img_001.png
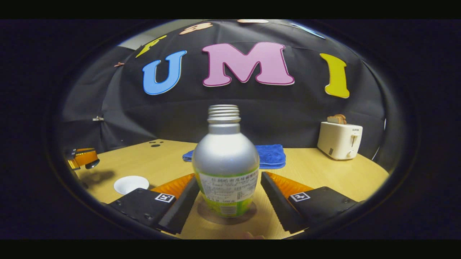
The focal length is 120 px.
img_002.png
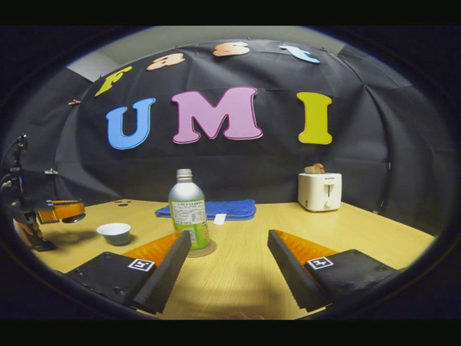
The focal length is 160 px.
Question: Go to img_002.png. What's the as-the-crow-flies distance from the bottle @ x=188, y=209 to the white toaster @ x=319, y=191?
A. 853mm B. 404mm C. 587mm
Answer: B. 404mm

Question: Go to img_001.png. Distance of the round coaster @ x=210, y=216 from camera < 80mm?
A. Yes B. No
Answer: B. No

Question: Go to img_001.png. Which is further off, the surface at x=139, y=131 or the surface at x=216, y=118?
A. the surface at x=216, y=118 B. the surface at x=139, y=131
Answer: B. the surface at x=139, y=131

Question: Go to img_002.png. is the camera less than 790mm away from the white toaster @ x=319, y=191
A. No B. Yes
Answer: B. Yes

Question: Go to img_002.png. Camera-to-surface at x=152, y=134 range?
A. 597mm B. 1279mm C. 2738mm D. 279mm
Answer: A. 597mm

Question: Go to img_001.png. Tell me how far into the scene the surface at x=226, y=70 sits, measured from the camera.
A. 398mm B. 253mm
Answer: A. 398mm

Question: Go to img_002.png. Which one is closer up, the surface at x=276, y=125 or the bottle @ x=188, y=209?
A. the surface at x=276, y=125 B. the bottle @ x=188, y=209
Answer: B. the bottle @ x=188, y=209

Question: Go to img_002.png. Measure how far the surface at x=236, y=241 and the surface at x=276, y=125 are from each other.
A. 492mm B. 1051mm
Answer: A. 492mm

